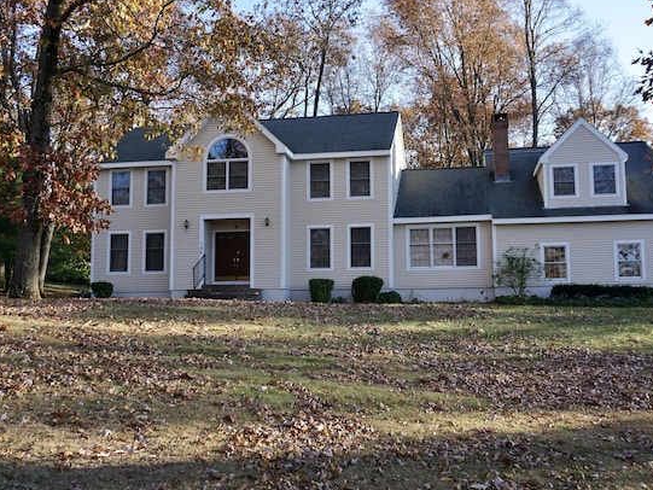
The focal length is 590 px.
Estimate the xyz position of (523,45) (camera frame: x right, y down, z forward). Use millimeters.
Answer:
(11025, -11188, 32706)

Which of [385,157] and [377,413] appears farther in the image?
[385,157]

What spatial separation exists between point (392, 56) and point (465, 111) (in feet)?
17.3

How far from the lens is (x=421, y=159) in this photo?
35057mm

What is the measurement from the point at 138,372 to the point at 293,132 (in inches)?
660

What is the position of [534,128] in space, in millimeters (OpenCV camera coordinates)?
(11369, -6375, 31942)

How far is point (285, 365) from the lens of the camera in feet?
29.2

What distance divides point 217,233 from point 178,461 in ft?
57.4

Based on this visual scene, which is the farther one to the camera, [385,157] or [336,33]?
[336,33]

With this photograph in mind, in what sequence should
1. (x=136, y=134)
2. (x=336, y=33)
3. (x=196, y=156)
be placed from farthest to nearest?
(x=336, y=33), (x=136, y=134), (x=196, y=156)

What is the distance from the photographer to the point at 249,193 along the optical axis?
69.2ft

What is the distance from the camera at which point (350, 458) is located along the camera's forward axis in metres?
5.52

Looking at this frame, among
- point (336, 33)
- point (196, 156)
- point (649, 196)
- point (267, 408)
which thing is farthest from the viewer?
point (336, 33)

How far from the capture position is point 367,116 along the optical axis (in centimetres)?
2356

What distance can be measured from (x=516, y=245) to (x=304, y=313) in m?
9.74

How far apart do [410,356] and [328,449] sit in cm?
479

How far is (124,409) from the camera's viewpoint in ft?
20.4

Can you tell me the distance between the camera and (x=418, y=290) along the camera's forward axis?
69.6ft

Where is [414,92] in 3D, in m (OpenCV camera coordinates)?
(5.13, -8.88, 34.11)

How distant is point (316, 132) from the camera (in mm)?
22897

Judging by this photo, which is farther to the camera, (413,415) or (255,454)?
(413,415)

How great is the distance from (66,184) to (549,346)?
1122cm

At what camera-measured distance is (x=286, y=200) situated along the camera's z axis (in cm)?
2139
